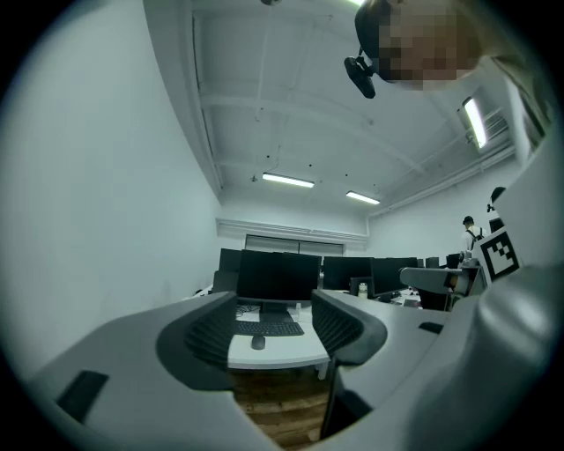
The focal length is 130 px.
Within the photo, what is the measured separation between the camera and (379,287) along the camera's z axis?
91.7 centimetres

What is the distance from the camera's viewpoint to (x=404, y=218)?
3.19m

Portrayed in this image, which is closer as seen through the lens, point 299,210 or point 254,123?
point 254,123

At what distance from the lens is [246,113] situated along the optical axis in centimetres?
196.7

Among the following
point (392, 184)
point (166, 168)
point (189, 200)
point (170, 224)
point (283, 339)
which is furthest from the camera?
point (392, 184)

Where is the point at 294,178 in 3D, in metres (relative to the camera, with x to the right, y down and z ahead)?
(0.310, -1.074, 2.876)

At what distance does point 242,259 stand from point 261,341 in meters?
0.49

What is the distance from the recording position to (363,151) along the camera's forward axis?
8.257 ft

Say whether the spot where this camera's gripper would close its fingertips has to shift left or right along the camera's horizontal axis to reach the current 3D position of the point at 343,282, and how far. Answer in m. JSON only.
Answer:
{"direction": "right", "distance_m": 0.666}

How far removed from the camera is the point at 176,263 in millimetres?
1642

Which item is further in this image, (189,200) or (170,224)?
(189,200)

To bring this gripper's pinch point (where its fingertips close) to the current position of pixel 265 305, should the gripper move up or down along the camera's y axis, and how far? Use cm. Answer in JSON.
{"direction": "down", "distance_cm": 49.0}

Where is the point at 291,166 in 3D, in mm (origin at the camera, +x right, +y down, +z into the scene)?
(264, -1544, 3233)

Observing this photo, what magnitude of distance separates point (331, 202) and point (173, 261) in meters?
4.67

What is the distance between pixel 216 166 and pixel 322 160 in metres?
2.70

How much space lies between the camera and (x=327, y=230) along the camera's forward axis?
161.92 inches

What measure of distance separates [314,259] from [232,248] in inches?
133.07

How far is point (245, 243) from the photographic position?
12.962 ft

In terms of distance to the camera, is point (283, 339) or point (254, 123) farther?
point (254, 123)

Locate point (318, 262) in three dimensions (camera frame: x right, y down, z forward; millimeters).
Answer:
(267, 256, 910)

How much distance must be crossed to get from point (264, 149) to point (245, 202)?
1729 mm

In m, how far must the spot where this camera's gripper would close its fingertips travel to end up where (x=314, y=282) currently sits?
0.85

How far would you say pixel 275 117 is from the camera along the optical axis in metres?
2.05

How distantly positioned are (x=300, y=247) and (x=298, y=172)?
239.9 cm

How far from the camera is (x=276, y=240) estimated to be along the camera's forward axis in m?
4.26

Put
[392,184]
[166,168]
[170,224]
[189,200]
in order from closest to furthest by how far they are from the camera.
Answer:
[166,168]
[170,224]
[189,200]
[392,184]

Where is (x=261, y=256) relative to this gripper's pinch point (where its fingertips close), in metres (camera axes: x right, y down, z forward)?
(-0.137, 0.148, 0.743)
